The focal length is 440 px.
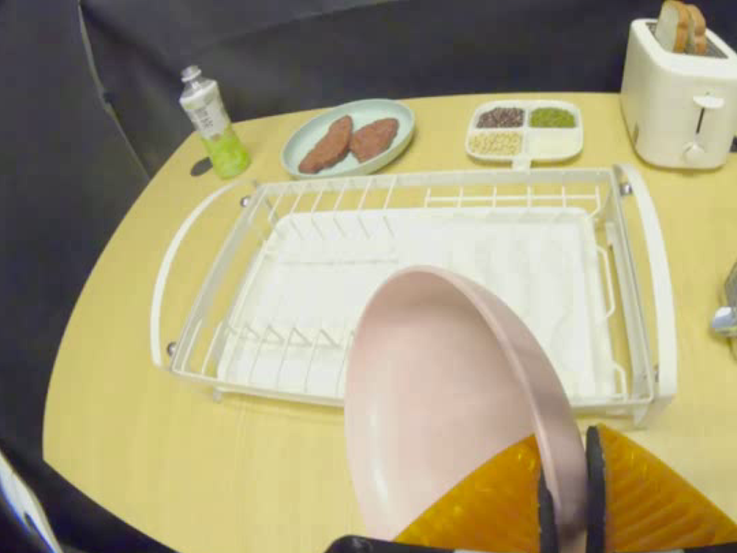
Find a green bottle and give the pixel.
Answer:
[213,122]

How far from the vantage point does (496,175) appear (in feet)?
1.424

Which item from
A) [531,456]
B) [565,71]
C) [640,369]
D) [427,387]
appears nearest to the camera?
[531,456]

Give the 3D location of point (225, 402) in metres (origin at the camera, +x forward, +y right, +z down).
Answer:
(0.420, -0.162, 0.139)

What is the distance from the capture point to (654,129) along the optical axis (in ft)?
1.329

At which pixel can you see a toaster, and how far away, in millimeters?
(684, 94), 345 millimeters

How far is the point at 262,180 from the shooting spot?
671 mm

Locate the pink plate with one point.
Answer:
[446,395]

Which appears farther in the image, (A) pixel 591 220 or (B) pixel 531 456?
(A) pixel 591 220

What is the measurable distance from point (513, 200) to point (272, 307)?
30.4cm

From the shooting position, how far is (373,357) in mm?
263

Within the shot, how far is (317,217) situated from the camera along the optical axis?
550mm

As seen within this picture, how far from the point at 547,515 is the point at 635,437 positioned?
252mm

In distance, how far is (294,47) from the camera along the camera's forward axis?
0.711m

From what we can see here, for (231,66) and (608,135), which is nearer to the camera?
(608,135)

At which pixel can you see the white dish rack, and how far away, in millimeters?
[314,279], 482 millimeters

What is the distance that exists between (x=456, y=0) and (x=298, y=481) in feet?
2.534

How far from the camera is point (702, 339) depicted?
0.297m

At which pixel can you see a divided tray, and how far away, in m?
(524, 130), 0.563 m

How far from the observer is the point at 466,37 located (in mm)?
640

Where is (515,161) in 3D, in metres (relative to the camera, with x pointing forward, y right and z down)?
(0.518, 0.178, -0.168)

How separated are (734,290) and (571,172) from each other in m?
0.209
